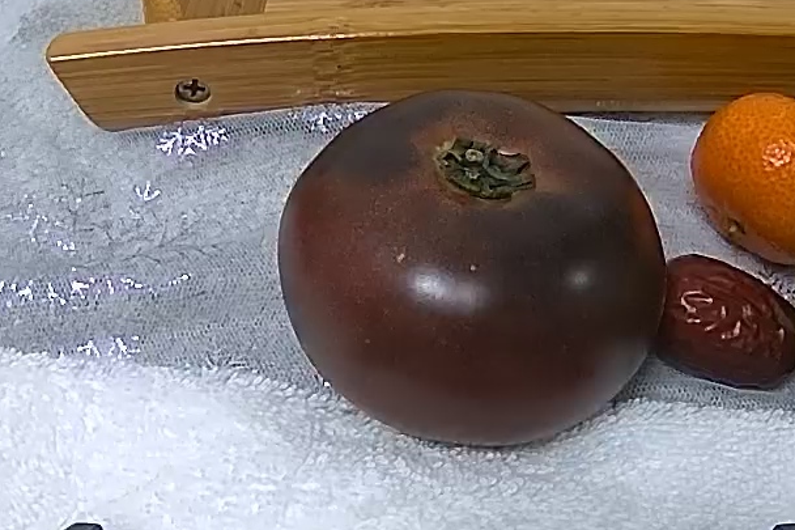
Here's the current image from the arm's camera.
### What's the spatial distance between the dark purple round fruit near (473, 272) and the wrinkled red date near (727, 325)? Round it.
about 0.05 m

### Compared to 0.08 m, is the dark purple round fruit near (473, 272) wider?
no

